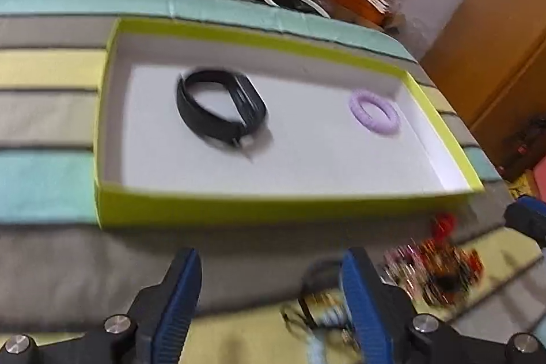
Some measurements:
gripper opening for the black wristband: 61 millimeters
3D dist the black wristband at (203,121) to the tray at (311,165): 82 millimeters
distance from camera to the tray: 246 millimeters
